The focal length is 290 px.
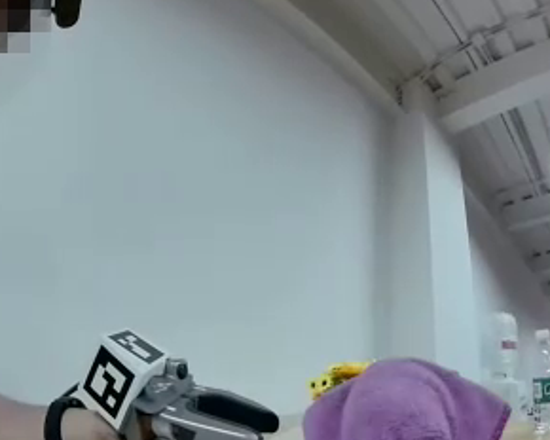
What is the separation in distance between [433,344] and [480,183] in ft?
8.436

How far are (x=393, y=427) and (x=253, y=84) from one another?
152.0 cm

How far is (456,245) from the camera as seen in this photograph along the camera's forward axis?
1456 millimetres

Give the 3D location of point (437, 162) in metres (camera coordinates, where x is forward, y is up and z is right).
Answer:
(1.688, 0.429, 0.983)

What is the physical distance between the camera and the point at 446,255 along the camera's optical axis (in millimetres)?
1354

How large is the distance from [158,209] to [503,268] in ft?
11.219

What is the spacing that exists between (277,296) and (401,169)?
117.7 centimetres

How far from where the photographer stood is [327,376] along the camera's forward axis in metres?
0.535

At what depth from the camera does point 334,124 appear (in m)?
1.644

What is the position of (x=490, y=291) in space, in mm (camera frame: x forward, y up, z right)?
(2191, -592, 2056)

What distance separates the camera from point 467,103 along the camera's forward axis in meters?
1.810

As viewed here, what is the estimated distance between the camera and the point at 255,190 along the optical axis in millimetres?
1203

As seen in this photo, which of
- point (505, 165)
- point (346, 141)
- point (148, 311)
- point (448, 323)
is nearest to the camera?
point (148, 311)

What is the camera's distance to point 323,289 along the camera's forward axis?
3.856 feet

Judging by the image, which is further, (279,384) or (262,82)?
(262,82)

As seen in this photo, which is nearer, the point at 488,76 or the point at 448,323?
the point at 448,323

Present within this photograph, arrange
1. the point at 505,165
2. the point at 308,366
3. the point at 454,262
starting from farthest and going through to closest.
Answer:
the point at 505,165, the point at 454,262, the point at 308,366

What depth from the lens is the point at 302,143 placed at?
144.3 cm

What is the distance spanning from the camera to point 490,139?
89.82 inches

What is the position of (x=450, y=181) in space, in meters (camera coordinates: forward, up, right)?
(1.719, 0.327, 1.118)

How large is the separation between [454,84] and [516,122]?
2.532ft

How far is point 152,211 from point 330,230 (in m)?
0.729

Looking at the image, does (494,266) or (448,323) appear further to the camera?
(494,266)
